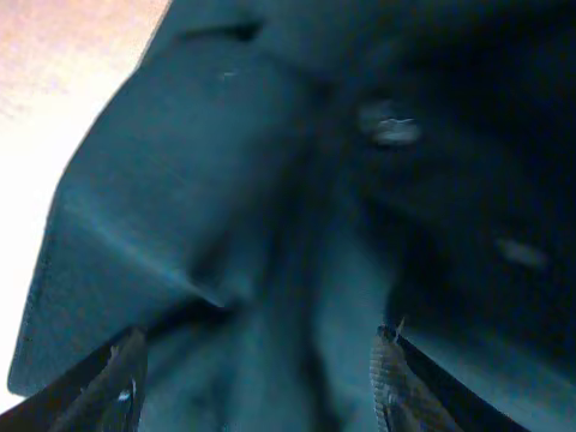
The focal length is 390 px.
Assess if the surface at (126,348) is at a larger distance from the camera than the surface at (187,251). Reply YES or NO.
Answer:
NO
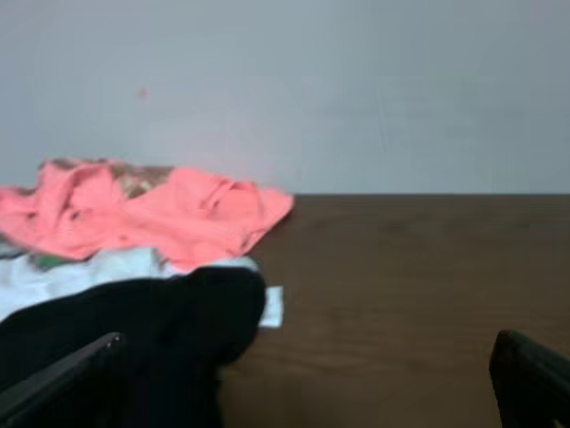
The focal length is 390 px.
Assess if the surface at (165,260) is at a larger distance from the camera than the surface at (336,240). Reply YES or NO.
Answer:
NO
